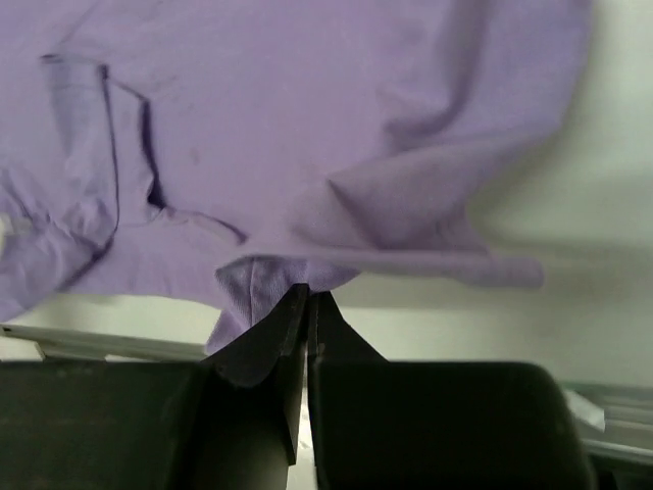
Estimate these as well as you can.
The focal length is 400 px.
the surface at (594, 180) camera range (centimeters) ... 18.8
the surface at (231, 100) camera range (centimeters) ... 26.7
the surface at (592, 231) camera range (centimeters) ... 19.6
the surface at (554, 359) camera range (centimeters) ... 23.3
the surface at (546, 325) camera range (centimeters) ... 22.7
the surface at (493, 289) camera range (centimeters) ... 23.3
